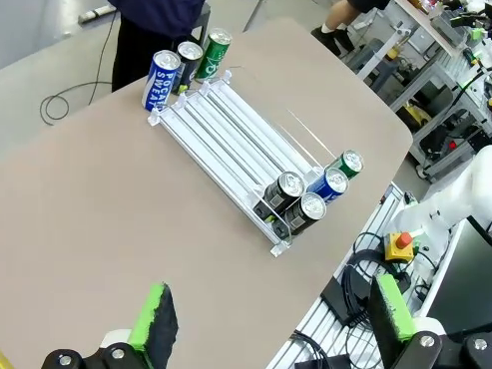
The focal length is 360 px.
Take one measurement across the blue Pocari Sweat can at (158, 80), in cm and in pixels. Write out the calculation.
Real size ≈ 5.1 cm
Edges: (148, 77), (173, 85)
Size in pixels = √((173 - 148)² + (85 - 77)²) = 26 px
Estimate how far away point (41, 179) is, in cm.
57.4
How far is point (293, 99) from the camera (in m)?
0.930
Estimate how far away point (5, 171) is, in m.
0.550
